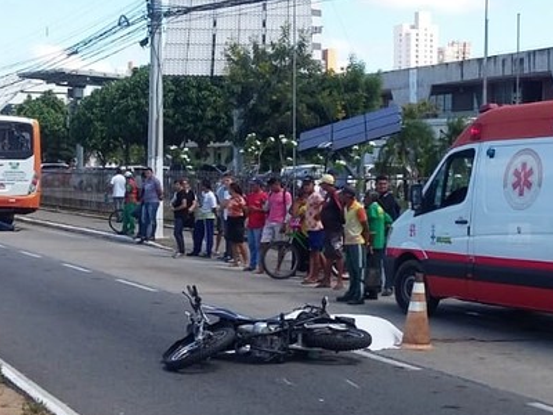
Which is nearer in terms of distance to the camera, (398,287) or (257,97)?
(398,287)

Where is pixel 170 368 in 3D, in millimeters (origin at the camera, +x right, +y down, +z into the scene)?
(-973, 1485, 11146)

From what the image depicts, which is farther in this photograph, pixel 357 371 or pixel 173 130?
pixel 173 130

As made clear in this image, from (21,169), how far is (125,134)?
85.1 ft

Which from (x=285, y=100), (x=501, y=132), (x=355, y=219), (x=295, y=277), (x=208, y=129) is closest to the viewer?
(x=501, y=132)

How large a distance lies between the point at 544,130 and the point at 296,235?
862 centimetres

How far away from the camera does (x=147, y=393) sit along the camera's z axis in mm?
10221

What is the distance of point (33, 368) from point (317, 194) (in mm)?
9428

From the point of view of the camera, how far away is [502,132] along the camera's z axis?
14.0 metres

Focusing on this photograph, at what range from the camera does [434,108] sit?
145 feet

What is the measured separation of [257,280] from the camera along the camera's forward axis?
21.2 metres

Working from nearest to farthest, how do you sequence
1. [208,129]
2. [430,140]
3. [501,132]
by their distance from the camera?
[501,132]
[430,140]
[208,129]

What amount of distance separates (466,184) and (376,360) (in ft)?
11.2

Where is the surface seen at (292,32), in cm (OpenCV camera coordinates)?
(65, -712, 4890)

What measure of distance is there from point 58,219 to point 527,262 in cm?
3065

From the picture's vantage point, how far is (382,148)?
107ft

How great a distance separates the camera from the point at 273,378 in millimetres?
10894

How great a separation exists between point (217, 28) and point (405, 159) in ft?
124

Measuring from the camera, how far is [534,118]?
530 inches

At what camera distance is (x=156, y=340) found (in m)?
13.1

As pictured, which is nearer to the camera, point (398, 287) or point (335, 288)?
point (398, 287)

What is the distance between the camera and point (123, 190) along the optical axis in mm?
35021

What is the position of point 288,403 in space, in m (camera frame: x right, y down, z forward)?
(0.10, 1.59, 9.82)
